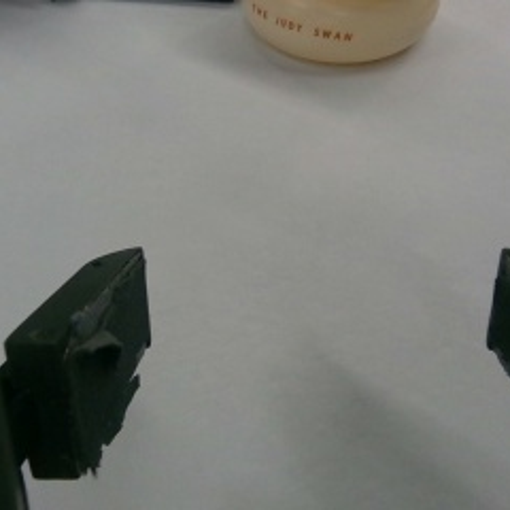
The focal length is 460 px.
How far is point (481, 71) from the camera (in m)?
0.231
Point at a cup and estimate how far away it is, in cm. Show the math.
Location: (343, 26)
Endpoints: (256, 32), (423, 32)
Size in pixels = 423 - 256 = 167 px
Actual size ≈ 8.2 cm
Distance = focal length * actual size / size in pixels = 460 * 8.2 / 167 = 22.6 cm
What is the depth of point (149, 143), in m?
0.199
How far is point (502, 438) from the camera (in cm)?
12.9
